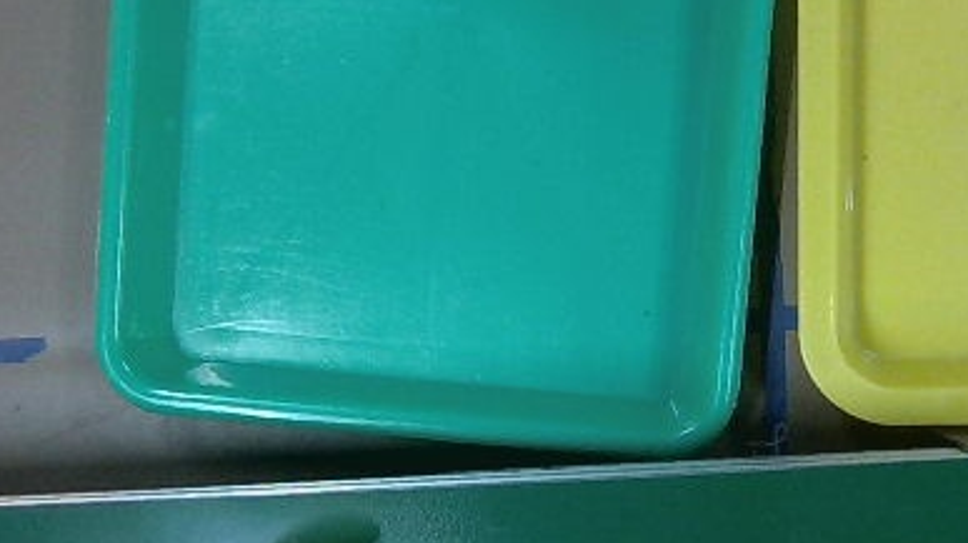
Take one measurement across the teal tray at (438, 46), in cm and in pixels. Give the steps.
Actual span ≈ 25.0 cm
Opposite edges: (111, 84), (760, 124)
Apparent span = √((760 − 111)² + (124 − 84)²) = 650 px
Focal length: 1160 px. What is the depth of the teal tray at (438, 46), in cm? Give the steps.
Distance = focal length × actual span ÷ apparent span = 1160 × 25.0 ÷ 650 = 44.6 cm
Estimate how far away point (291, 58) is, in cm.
46.6
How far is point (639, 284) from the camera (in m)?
0.467
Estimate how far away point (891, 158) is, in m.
0.459
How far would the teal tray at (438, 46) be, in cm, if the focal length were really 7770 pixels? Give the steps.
Distance = focal length × actual span ÷ apparent span = 7770 × 25.0 ÷ 650 = 298.8 cm
